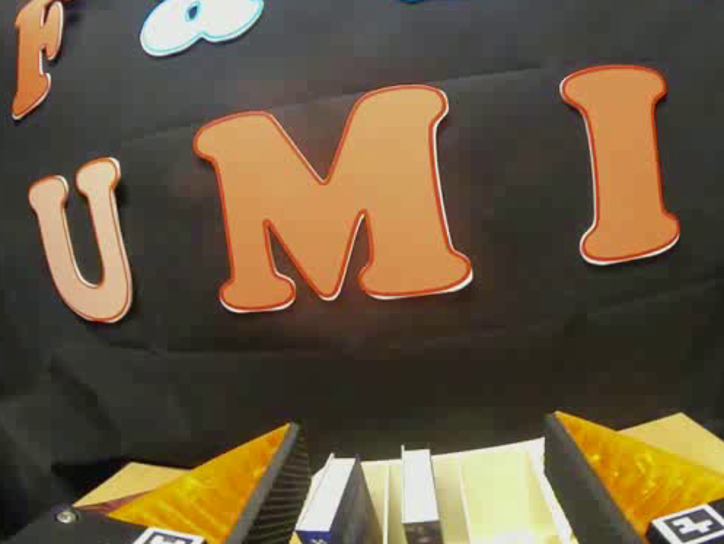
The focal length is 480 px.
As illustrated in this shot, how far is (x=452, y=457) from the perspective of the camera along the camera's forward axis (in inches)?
20.01

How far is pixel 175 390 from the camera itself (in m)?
0.751

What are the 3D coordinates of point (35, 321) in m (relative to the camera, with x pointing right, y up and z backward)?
(-0.579, -0.118, -0.684)

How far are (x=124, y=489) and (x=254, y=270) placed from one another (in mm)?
571

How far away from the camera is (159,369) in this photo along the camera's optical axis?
738 mm

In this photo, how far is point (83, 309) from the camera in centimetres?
69.2

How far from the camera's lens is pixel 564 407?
0.699 metres

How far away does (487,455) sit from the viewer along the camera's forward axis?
1.651 ft

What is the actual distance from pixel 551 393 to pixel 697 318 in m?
0.288

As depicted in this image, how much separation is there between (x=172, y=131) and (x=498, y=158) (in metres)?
0.474

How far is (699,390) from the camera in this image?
68.5 cm

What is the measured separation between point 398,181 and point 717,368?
69.3cm

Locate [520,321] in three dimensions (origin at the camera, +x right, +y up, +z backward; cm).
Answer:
(22.7, -8.5, -65.1)

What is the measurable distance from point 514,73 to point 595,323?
17.10 inches

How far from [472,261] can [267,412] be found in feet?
1.436

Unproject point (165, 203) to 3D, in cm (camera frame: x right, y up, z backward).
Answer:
(-29.5, 10.8, -65.2)

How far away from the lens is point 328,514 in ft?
1.179

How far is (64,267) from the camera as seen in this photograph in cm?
67.1
